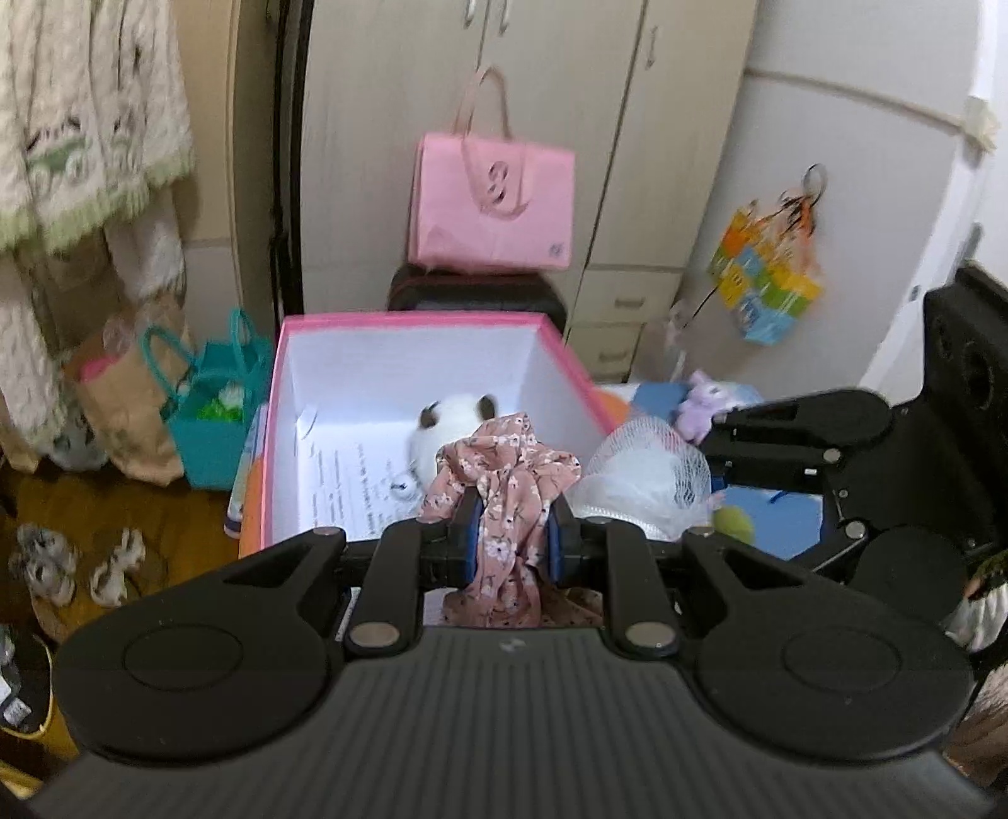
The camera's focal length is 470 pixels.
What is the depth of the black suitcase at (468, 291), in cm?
96.7
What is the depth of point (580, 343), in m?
1.329
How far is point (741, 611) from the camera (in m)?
0.061
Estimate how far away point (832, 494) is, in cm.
14.0
